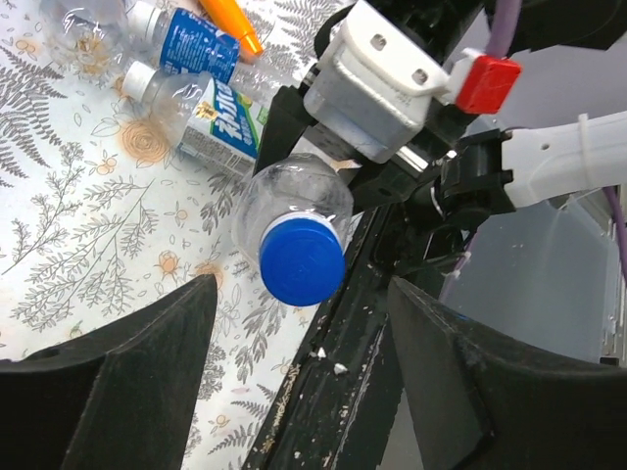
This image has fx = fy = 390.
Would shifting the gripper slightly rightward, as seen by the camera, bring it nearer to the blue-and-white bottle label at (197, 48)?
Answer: No
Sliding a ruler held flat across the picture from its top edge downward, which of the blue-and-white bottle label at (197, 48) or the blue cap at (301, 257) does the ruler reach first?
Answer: The blue-and-white bottle label
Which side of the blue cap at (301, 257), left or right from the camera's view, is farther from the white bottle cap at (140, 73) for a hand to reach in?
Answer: Right
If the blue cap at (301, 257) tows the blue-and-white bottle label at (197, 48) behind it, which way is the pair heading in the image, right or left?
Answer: Right
